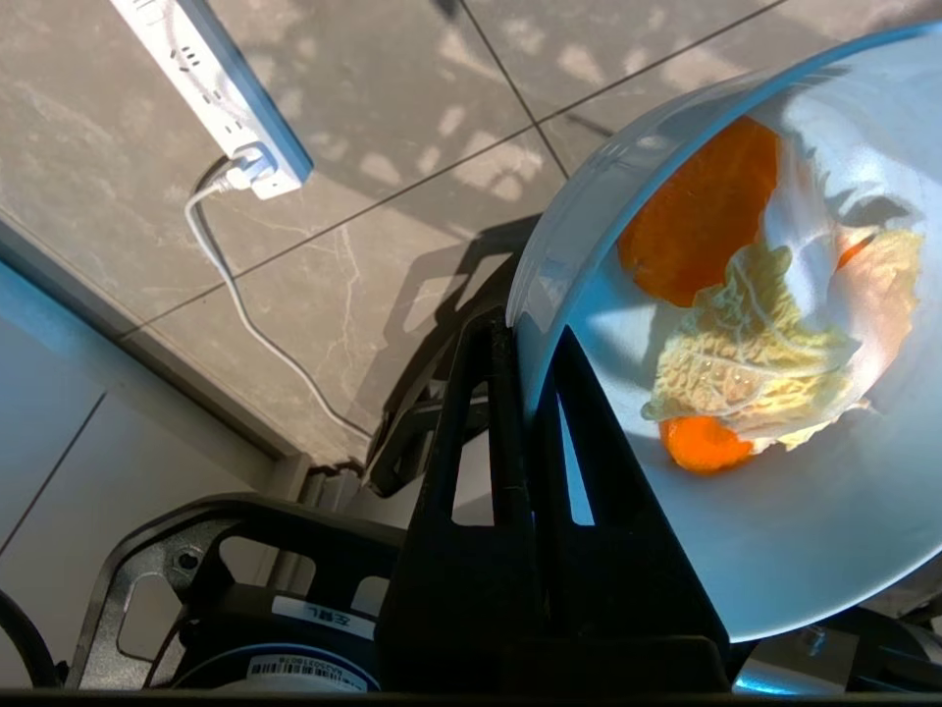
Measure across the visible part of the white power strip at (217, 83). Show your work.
Actual span: about 6.1 cm
Endpoints: (190, 105), (245, 63)
Span in the image = sqrt((245 - 190)^2 + (105 - 63)^2) = 69 px
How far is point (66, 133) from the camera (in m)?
0.64
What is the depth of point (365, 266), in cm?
70.5
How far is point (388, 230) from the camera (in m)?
0.66
